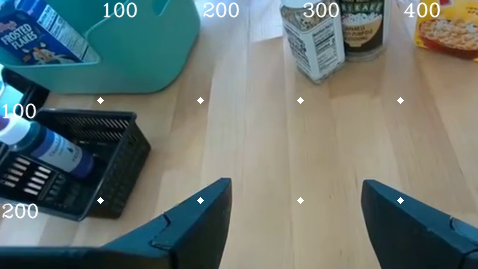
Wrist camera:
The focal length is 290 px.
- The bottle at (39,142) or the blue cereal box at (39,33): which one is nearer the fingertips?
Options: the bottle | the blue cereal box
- the bottle
